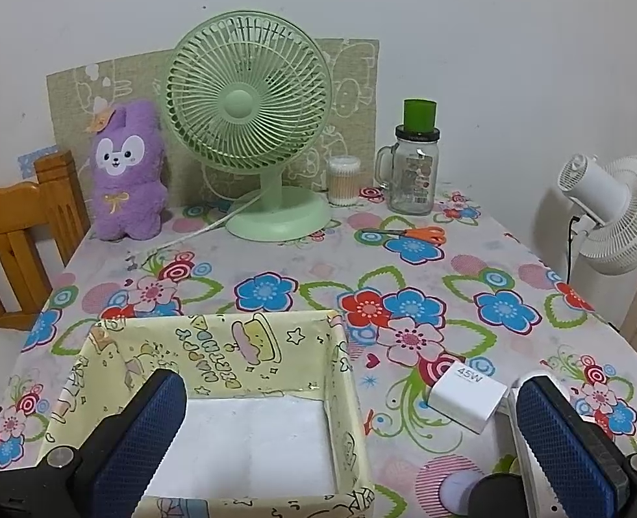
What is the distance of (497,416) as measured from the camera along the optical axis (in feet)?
1.002

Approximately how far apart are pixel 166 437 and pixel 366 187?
2.284 ft

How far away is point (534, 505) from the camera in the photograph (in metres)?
0.193

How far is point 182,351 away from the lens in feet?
0.961

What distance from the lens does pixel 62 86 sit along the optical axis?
0.544 metres

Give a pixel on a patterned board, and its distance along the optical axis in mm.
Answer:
(344, 90), 659 mm

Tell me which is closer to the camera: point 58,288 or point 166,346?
point 166,346

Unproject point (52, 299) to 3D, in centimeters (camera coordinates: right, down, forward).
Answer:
(-37.0, 5.6, 46.4)

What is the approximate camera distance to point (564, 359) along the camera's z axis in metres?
0.353

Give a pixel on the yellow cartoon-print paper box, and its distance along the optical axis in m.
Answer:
(344,389), 0.232 m

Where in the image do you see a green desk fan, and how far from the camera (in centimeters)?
[250, 116], 44.5 centimeters

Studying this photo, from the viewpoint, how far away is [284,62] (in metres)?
0.419

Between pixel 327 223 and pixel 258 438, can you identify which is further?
pixel 327 223

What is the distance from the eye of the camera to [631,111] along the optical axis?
0.767 m

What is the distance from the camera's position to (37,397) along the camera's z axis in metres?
0.322

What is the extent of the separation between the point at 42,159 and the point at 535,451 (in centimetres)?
75.2

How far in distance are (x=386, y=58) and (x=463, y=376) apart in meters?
0.560

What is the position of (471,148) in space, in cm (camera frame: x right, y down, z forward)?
(31.4, -23.0, 76.1)

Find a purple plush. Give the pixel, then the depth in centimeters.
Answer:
(129, 171), 55.8 centimeters

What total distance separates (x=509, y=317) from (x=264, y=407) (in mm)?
289

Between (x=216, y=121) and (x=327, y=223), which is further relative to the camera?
(x=327, y=223)
